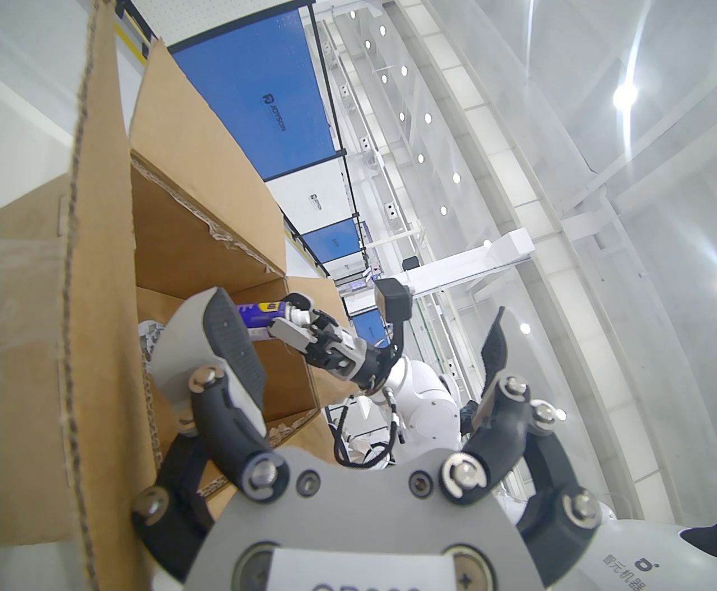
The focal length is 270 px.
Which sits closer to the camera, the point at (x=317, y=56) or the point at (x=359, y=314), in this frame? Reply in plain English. Checking the point at (x=317, y=56) against the point at (x=359, y=314), the one with less depth is the point at (x=317, y=56).
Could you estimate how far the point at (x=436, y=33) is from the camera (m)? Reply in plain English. The camera depth at the point at (x=436, y=33) is 5.53 m.
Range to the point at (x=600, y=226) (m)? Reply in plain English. Seen from the camera, the point at (x=600, y=226) lies at a depth of 4.18 m.
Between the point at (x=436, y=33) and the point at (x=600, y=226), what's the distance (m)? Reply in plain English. The straight-line distance between the point at (x=436, y=33) and the point at (x=600, y=226) is 5.35 m.
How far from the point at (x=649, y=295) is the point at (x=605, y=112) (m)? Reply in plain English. As the crow flies, the point at (x=605, y=112) to the point at (x=649, y=295) is 2.77 m.
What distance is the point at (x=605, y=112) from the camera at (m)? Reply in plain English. From where the picture was taken, the point at (x=605, y=112) is about 3.45 m away.
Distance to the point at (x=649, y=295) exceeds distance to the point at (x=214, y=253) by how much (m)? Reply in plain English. Along the optical axis, the point at (x=649, y=295) lies beyond the point at (x=214, y=253) by 3.44 m.
